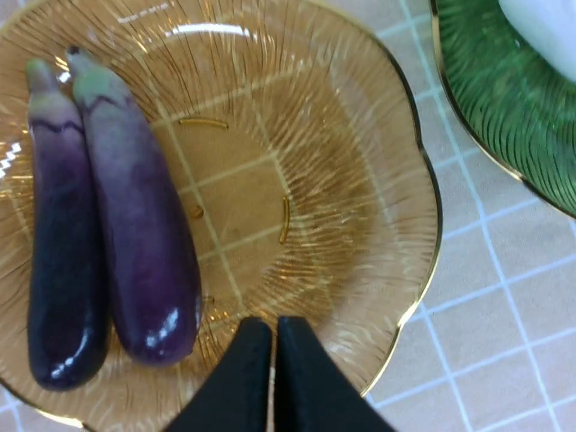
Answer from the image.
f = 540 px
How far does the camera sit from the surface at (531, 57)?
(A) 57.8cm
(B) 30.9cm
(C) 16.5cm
(B) 30.9cm
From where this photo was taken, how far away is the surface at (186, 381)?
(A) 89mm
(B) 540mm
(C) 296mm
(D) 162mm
(C) 296mm
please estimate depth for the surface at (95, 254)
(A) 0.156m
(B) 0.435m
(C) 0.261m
(C) 0.261m
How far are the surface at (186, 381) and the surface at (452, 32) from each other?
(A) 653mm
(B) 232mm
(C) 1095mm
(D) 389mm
(B) 232mm
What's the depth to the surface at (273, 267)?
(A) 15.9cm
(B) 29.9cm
(B) 29.9cm
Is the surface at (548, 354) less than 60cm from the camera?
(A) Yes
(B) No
(A) Yes
